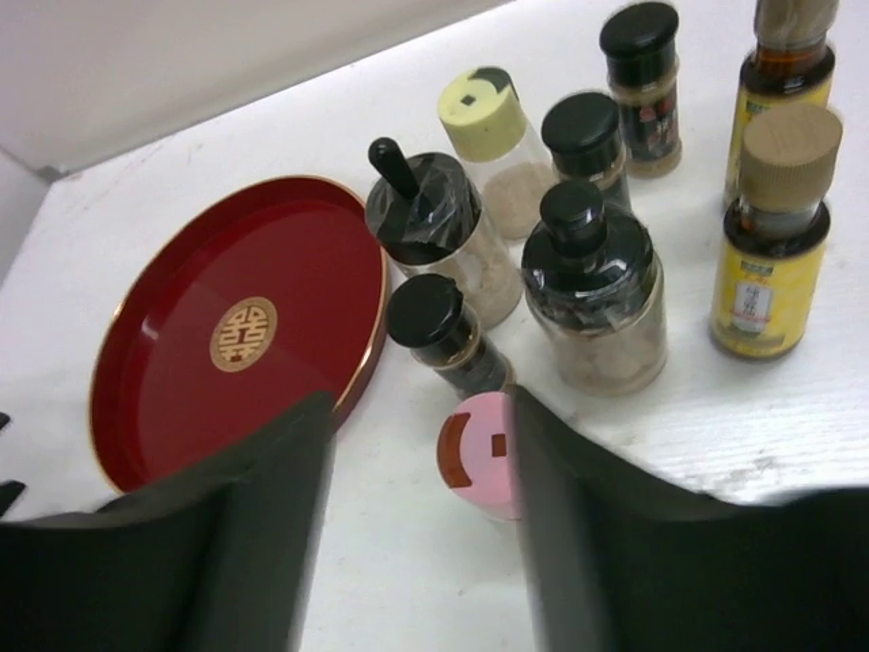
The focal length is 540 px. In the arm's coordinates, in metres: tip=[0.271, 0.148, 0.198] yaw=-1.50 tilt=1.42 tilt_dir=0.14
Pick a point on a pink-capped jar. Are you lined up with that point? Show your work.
Pink-capped jar: at (475, 442)
Going straight down, the gripper lands at: (504, 469)
Gap right in the image ≈ -0.011 m
Gap up in the image ≈ 0.012 m
Image right, in the arm's axes = (cos(yaw), sin(yaw)) = (cos(-1.50), sin(-1.50)) = (0.071, -0.997)
Image up, in the arm's axes = (-sin(yaw), cos(yaw)) = (0.997, 0.071)
Move = gap right × image right + gap up × image up = -0.011 × (0.071, -0.997) + 0.012 × (0.997, 0.071) = (0.011, 0.012) m
Target = tip + move = (0.271, 0.148) + (0.011, 0.012) = (0.282, 0.160) m
Length of the move = √(0.011² + 0.012²) = 0.016 m
Lined up (within 0.02 m)? 0.016 < 0.02, so yes
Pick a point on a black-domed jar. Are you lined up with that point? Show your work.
Black-domed jar: at (592, 272)
Going straight down, the gripper lands at: (504, 469)
Gap right in the image ≈ 0.047 m
Gap up in the image ≈ 0.075 m
Image right, in the arm's axes = (cos(yaw), sin(yaw)) = (cos(-1.50), sin(-1.50)) = (0.071, -0.997)
Image up, in the arm's axes = (-sin(yaw), cos(yaw)) = (0.997, 0.071)
Move = gap right × image right + gap up × image up = 0.047 × (0.071, -0.997) + 0.075 × (0.997, 0.071) = (0.078, -0.042) m
Target = tip + move = (0.271, 0.148) + (0.078, -0.042) = (0.349, 0.106) m
Length of the move = √(0.078² + (-0.042)²) = 0.089 m
Lined up (within 0.02 m)? 0.089 ≥ 0.02, so no
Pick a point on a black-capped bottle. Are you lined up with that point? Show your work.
Black-capped bottle: at (429, 318)
Going straight down, the gripper lands at: (504, 469)
Gap right in the image ≈ -0.030 m
Gap up in the image ≈ 0.075 m
Image right, in the arm's axes = (cos(yaw), sin(yaw)) = (cos(-1.50), sin(-1.50)) = (0.071, -0.997)
Image up, in the arm's axes = (-sin(yaw), cos(yaw)) = (0.997, 0.071)
Move = gap right × image right + gap up × image up = -0.030 × (0.071, -0.997) + 0.075 × (0.997, 0.071) = (0.073, 0.035) m
Target = tip + move = (0.271, 0.148) + (0.073, 0.035) = (0.344, 0.183) m
Length of the move = √(0.073² + 0.035²) = 0.081 m
Lined up (within 0.02 m)? 0.081 ≥ 0.02, so no
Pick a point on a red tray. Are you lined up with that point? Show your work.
Red tray: at (254, 313)
Going straight down, the gripper lands at: (504, 469)
Gap right in the image ≈ -0.241 m
Gap up in the image ≈ 0.190 m
Image right, in the arm's axes = (cos(yaw), sin(yaw)) = (cos(-1.50), sin(-1.50)) = (0.071, -0.997)
Image up, in the arm's axes = (-sin(yaw), cos(yaw)) = (0.997, 0.071)
Move = gap right × image right + gap up × image up = -0.241 × (0.071, -0.997) + 0.190 × (0.997, 0.071) = (0.172, 0.254) m
Target = tip + move = (0.271, 0.148) + (0.172, 0.254) = (0.443, 0.402) m
Length of the move = √(0.172² + 0.254²) = 0.307 m
Lined up (within 0.02 m)? 0.307 ≥ 0.02, so no
